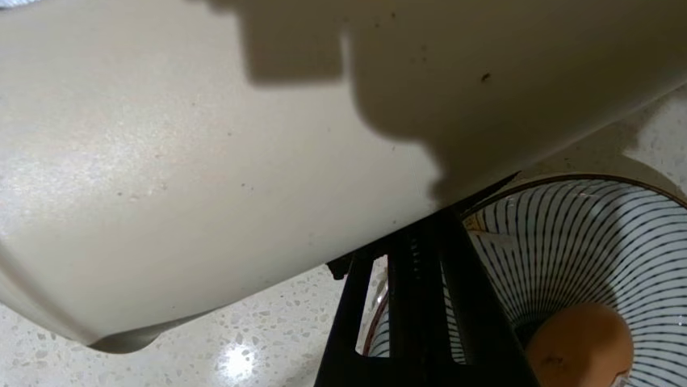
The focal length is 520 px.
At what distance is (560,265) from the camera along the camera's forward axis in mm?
236

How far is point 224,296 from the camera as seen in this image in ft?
0.221

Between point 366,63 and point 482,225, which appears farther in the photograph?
point 482,225

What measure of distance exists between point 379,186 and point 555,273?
203mm

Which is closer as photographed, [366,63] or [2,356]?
[366,63]

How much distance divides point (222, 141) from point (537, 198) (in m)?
0.192

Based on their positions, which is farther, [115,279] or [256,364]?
[256,364]

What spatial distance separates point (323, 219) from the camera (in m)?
0.063

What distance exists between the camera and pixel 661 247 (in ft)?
0.753

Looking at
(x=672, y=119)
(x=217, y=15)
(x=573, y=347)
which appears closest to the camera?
(x=217, y=15)

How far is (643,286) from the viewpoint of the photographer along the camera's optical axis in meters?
0.240

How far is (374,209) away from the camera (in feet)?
0.207

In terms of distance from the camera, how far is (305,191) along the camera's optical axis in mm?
61

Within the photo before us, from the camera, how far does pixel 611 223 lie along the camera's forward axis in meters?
0.229

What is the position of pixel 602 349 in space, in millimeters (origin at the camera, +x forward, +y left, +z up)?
(209, -109, -65)

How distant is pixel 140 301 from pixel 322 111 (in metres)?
0.033

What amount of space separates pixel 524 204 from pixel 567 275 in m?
0.044

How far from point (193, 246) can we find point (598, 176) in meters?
0.192

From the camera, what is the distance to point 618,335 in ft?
0.693

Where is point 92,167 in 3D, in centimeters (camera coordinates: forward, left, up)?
(5.7, 2.7, 0.3)

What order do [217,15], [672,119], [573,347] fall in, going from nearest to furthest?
[217,15] < [573,347] < [672,119]

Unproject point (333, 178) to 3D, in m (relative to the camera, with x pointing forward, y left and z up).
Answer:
(0.060, 0.001, 0.002)

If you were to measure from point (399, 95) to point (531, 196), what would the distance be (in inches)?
7.19
